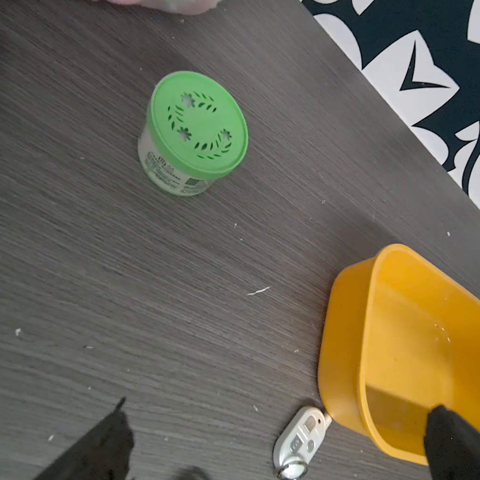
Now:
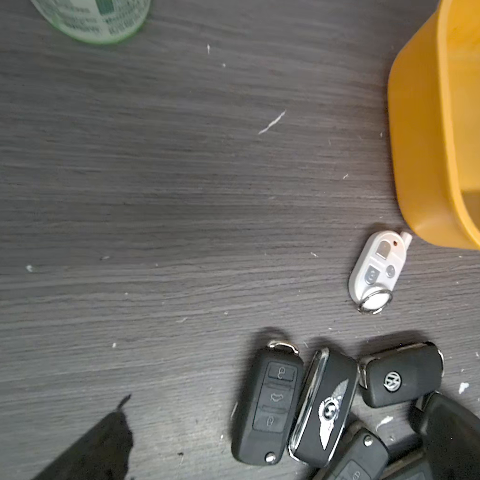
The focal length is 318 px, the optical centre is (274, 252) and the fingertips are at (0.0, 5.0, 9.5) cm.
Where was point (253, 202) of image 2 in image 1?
[225, 345]
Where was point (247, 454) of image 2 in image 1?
out of view
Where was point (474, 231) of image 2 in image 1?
[369, 421]
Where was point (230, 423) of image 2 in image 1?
out of view
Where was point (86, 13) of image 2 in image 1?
[177, 179]
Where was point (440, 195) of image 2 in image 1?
[351, 385]
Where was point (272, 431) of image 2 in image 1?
out of view
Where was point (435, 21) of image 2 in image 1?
[372, 263]
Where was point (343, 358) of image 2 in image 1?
out of view
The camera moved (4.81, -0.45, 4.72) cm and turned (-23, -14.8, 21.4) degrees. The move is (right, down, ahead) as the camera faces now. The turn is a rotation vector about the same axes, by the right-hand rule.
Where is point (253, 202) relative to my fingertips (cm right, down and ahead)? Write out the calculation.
Match in image 1: (225, 345)
Lens distortion: small
Corrected for the turn = (225, 345) rotated by (23, 14.8, -21.4) degrees = (320, 213)
Parallax in x = 320 - 253 = 67 px
Pixels from centre = 320 - 274 = 46 px
Depth = (focal length × move right - pixels from centre × move ahead) / parallax = (318 × 4.81 - 46 × 4.72) / 67 = (1529.58 - 217.12) / 67 = 1312.46 / 67 = 19.6 cm
Right of the camera ≈ -1.3 cm
Down from the camera ≈ -2.9 cm
Offset = (right, down, depth) - fingertips = (-1.3, -2.9, 19.6) - (0.0, 5.0, 9.5) = (-1.3, -7.9, 10.1) cm
Would closing now pinch that exact spot? no
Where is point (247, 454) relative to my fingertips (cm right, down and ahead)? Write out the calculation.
Match in image 1: out of view, so can't triangulate
Estimated depth ≈ 18.5 cm
Right of the camera ≈ -1.6 cm
Down from the camera ≈ 11.1 cm
Offset = (right, down, depth) - fingertips = (-1.6, 11.1, 18.5) - (0.0, 5.0, 9.5) = (-1.6, 6.1, 9.0) cm
Would closing now pinch that exact spot? no
